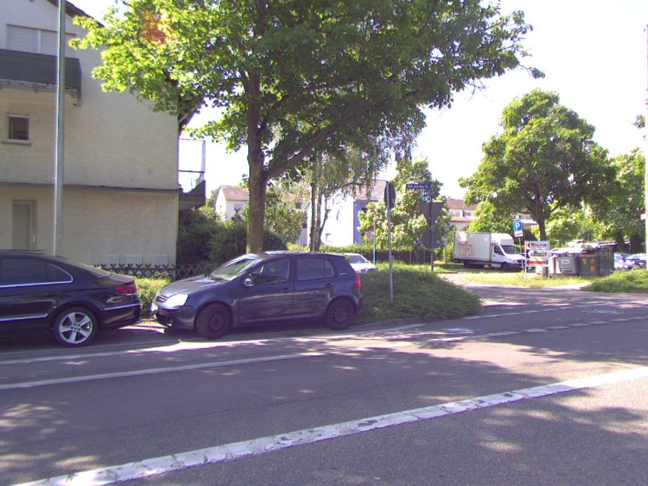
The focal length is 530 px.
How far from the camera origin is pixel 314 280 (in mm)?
10317

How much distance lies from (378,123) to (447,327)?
5.72 metres

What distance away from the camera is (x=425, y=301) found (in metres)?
12.2

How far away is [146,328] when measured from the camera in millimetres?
9757

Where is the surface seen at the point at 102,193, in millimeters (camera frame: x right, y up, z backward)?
(-7329, 1589, -17583)

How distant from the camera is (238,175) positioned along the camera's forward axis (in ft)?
47.2

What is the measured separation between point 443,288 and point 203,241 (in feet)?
29.3

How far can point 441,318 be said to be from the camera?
11620 mm

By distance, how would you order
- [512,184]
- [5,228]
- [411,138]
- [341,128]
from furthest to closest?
[512,184], [411,138], [5,228], [341,128]

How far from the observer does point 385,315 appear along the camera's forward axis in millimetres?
11485

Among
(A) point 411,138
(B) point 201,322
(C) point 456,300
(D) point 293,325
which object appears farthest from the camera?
(A) point 411,138

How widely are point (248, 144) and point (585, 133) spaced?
65.3ft

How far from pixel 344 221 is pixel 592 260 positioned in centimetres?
3276

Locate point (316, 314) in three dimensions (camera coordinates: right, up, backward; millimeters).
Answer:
(-146, -1354, -10417)

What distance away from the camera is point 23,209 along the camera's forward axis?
16.7 metres

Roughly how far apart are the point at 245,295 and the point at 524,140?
65.8 ft

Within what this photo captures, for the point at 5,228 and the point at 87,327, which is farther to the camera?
the point at 5,228

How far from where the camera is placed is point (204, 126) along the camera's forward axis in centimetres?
1538

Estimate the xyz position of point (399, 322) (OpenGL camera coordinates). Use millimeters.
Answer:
(1568, -1586, -11036)

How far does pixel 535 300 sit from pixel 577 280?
10.1m

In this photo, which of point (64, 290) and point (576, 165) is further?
point (576, 165)

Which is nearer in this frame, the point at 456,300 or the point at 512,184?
the point at 456,300

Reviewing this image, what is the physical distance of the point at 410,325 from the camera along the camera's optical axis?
34.3ft
